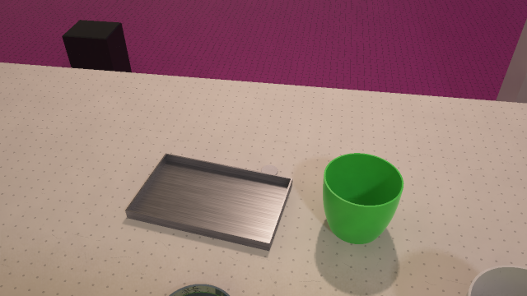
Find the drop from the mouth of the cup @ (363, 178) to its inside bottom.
0.06 metres
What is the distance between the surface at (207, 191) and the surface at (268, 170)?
0.09 metres
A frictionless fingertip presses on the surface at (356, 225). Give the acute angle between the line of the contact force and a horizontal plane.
6°
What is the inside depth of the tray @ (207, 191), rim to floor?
0.01 metres
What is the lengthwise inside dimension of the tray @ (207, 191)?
0.17 metres
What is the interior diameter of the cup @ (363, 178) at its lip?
0.08 metres
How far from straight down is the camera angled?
51°
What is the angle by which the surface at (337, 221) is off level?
81°
